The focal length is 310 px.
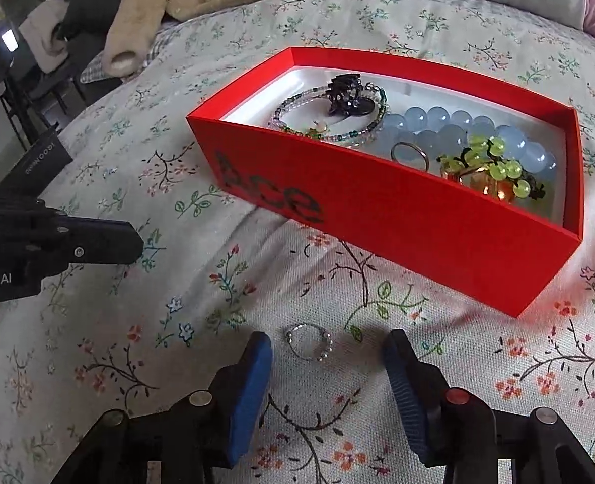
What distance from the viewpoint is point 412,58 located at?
0.455ft

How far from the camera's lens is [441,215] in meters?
0.093

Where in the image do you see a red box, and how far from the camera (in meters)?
[378, 218], 0.116 meters

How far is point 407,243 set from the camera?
4.56 inches

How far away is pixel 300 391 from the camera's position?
0.354 ft

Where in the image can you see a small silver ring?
(309, 343)

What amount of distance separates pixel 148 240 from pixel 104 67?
0.779 m

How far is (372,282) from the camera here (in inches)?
4.97

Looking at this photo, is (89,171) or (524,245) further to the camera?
(89,171)

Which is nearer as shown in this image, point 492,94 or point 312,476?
point 312,476

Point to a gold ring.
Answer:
(409, 153)

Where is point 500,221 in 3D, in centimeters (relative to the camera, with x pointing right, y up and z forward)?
(6.0, 0.7, 7.8)

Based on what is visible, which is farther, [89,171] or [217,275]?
[89,171]

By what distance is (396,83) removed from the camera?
0.151 meters

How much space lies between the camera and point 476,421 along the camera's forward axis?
5.8 centimetres

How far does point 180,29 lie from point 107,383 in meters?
0.727

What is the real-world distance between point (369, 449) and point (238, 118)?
17.4 centimetres

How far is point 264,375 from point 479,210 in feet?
0.287

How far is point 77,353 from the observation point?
0.141 m

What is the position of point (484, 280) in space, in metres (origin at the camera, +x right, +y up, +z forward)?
(0.070, -0.014, 0.101)
